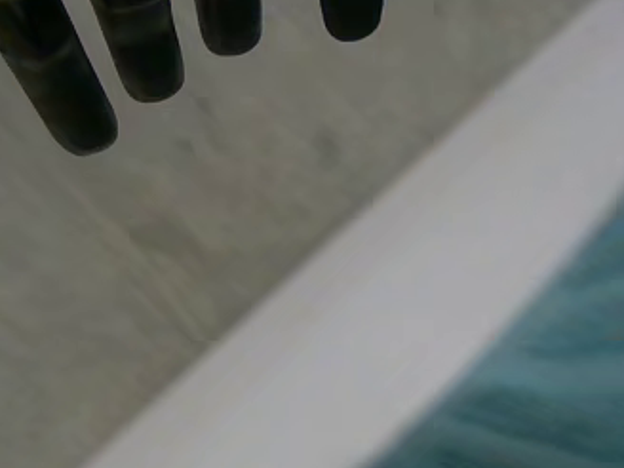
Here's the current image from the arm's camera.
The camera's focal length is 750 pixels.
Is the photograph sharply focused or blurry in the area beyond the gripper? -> Blurry
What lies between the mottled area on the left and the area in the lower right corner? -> A pale diagonal band
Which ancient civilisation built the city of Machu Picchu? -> The Inca
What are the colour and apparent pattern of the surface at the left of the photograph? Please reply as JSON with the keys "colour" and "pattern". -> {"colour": "grey", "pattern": "mottled"}
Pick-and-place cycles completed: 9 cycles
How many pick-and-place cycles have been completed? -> 9 cycles
depth from camera for the point at pixel (295, 423) -> approximately 42.3 cm
Please tell me the depth of the surface at (193, 195) as seen from the camera. -> approximately 67.4 cm
Tell me: the surface at (527, 187) or the surface at (206, 326), which is nearer the camera? -> the surface at (527, 187)
